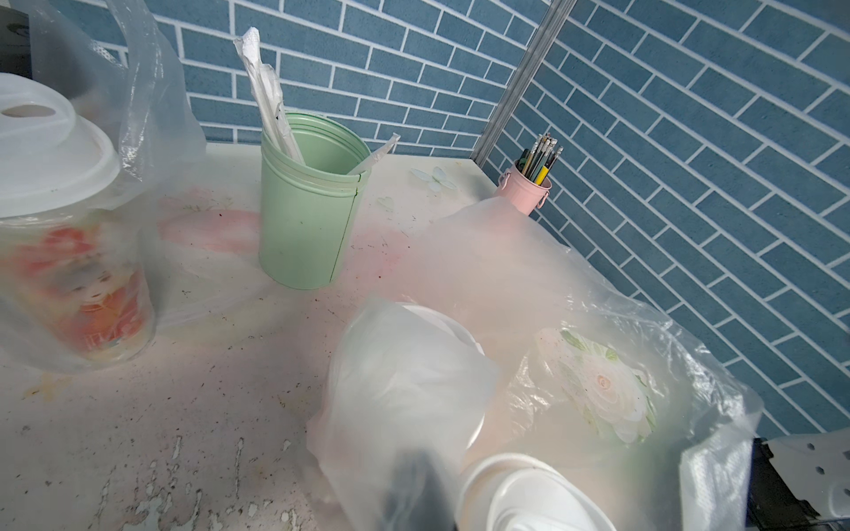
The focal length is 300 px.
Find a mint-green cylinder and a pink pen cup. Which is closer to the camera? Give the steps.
Mint-green cylinder: at (311, 196), depth ≈ 28.9 cm
Pink pen cup: at (527, 196), depth ≈ 61.6 cm
Comparison: 28.9 < 61.6
Closer: mint-green cylinder
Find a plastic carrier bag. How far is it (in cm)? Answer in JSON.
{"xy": [405, 493], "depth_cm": 7.3}
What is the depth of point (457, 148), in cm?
84.3
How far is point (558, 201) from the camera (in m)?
0.76
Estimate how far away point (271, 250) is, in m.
0.34
